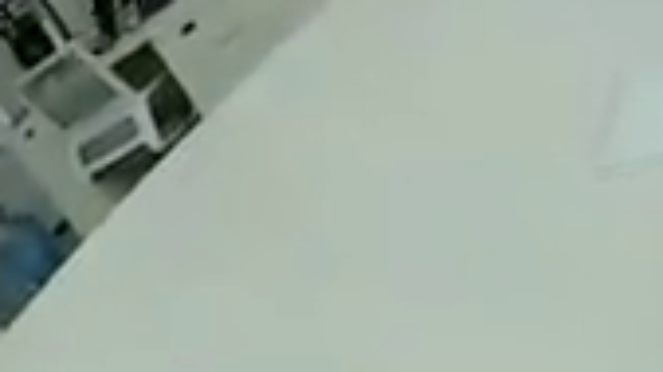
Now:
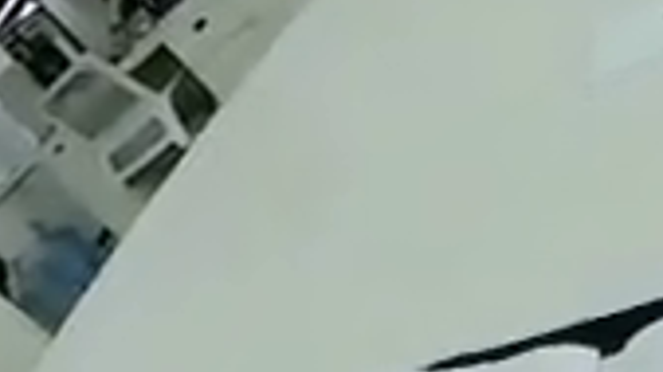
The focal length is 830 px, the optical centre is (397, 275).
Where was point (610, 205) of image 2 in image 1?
[620, 315]
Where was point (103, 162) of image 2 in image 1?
[73, 153]
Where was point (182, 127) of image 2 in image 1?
[156, 130]
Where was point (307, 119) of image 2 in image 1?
[289, 151]
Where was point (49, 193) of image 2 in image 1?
[13, 178]
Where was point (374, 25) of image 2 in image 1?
[370, 61]
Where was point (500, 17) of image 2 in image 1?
[508, 75]
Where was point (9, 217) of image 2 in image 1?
out of view
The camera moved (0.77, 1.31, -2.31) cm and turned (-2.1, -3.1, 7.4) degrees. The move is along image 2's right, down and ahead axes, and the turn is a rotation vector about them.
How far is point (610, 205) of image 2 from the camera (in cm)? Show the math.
Match in image 1: (620, 315)
Lens distortion: small
With the camera's turn undone = (620, 315) rotated by (2.1, 3.1, -7.4) degrees = (670, 253)
Disparity in x = 670 − 610 = 60 px
Pixels from centre = 670 − 397 = 273 px
Depth = (focal length × move right − pixels from centre × move ahead) ÷ disparity = (830 × 0.77 − 273 × (-2.31)) ÷ 60 = (639.1 − (-630.63)) ÷ 60 = 1269.73 ÷ 60 = 21.2 cm
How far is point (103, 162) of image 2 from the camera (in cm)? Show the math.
Match in image 1: (73, 153)
Lens distortion: too large to triangulate
Depth ≈ 322.5 cm
